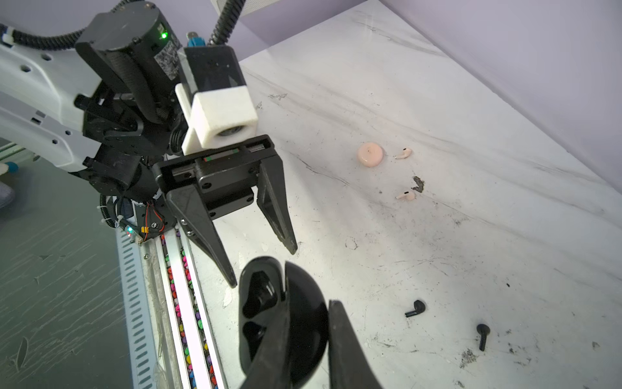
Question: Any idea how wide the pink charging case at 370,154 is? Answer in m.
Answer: 0.048m.

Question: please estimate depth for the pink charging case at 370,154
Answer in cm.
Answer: 42.9cm.

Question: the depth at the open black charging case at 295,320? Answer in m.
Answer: 0.086m.

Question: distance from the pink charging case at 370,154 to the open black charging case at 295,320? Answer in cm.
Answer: 38.4cm.

